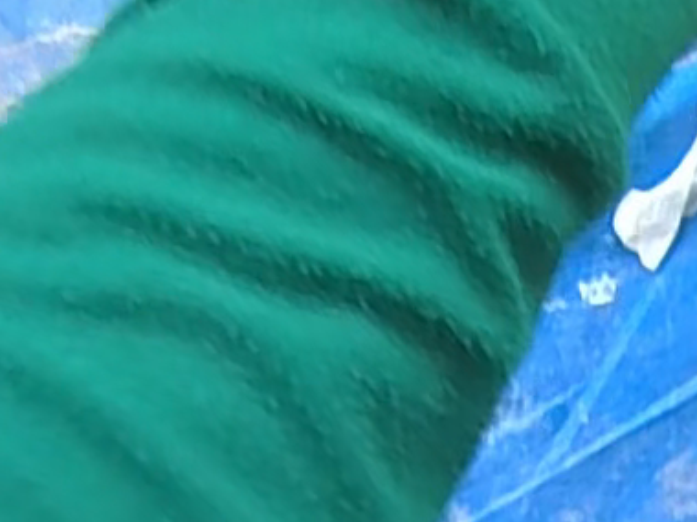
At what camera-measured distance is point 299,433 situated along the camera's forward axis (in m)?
0.162

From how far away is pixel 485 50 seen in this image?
173mm

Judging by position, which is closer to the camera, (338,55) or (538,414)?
(338,55)

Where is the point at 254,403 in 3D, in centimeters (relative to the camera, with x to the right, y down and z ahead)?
(-1.2, 1.8, 15.9)

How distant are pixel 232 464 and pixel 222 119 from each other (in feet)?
0.149

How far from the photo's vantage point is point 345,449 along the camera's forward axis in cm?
16.6

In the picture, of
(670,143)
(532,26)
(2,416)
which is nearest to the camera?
(2,416)

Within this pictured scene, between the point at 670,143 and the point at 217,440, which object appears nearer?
the point at 217,440

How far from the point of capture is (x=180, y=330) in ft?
0.512

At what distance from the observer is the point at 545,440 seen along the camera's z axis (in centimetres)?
86.5

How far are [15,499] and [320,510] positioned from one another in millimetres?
40

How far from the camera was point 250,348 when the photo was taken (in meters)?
0.159

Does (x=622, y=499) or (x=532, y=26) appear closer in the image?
(x=532, y=26)

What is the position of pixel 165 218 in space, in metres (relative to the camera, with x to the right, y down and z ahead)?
(-0.023, -0.006, 0.159)

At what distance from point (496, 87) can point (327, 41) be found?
2.5cm

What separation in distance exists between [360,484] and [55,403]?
4.4cm

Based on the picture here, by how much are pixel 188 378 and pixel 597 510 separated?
74.6 centimetres

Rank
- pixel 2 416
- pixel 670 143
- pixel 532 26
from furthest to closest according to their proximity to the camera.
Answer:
pixel 670 143 → pixel 532 26 → pixel 2 416

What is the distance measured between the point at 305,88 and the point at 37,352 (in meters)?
0.049

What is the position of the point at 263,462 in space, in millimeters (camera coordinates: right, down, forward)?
(-11, 26, 159)

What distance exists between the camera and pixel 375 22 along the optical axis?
0.561ft

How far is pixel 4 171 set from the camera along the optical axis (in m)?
0.167

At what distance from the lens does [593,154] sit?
0.184 meters
